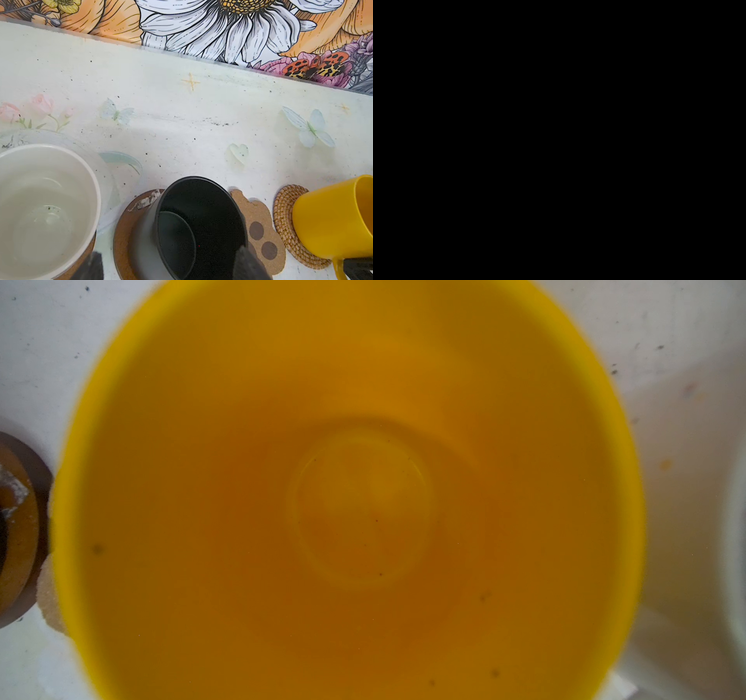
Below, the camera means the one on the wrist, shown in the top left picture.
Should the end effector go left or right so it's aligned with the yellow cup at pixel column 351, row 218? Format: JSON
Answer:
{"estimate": "right"}
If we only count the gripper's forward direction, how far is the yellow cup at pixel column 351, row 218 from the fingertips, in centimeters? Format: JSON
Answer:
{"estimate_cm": 13.1}
